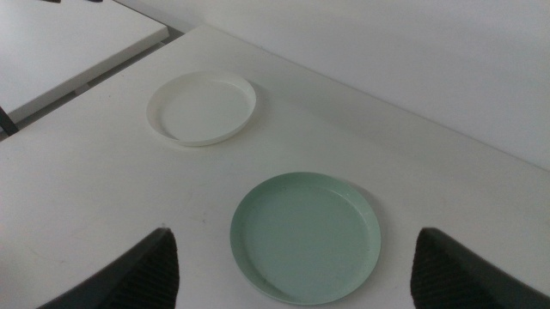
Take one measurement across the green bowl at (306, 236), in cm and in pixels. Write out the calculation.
True size ~ 18.7 cm
Opposite edges: (230, 238), (381, 238)
Apparent size = 381 - 230 = 151 px
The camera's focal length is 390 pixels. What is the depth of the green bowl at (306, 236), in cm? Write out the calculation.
Distance from the camera = focal length * true size / apparent size = 390 * 18.7 / 151 = 48.3 cm
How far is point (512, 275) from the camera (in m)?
0.462
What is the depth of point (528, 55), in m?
0.472
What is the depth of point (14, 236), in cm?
52.2
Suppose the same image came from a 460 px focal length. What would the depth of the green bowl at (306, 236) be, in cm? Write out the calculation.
Distance from the camera = focal length * true size / apparent size = 460 * 18.7 / 151 = 57.0 cm
